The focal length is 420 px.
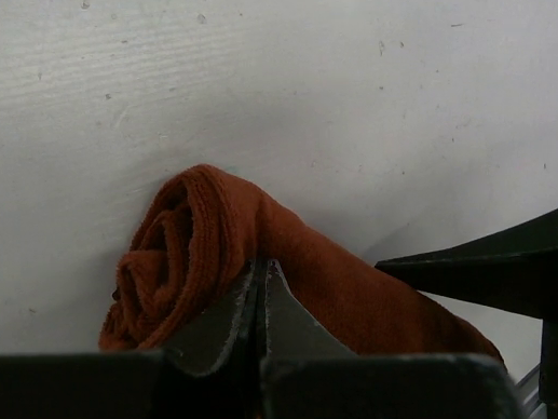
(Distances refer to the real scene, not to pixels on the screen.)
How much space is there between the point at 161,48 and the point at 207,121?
0.03m

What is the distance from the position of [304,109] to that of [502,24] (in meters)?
0.17

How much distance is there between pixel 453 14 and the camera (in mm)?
236

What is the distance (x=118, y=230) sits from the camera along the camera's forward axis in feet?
0.51

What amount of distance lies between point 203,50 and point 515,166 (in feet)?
0.77

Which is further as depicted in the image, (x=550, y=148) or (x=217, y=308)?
(x=550, y=148)

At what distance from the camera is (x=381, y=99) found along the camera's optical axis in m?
0.21

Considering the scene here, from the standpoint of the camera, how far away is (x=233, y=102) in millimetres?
173

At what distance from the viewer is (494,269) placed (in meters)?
0.17

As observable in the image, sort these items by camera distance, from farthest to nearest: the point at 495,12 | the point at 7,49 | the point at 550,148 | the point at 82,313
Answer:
the point at 550,148 > the point at 495,12 > the point at 82,313 > the point at 7,49

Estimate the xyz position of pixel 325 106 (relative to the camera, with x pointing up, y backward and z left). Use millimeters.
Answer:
(49, -198, -22)

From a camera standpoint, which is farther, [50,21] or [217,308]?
[50,21]

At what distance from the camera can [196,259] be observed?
12.9cm

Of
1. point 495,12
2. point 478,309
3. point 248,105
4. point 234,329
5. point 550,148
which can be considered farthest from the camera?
point 550,148

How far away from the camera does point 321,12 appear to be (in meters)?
0.19

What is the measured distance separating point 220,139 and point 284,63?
4.6 cm

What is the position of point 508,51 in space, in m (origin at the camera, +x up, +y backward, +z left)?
(0.104, -0.269, -0.151)

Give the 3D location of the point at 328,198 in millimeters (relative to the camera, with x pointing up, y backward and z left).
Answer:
(6, -206, -24)

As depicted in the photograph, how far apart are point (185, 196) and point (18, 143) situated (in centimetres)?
5.6

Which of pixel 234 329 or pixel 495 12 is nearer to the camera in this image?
pixel 234 329

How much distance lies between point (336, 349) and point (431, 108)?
0.20 m

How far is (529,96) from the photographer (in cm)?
28.8

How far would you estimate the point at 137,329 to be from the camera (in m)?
0.13
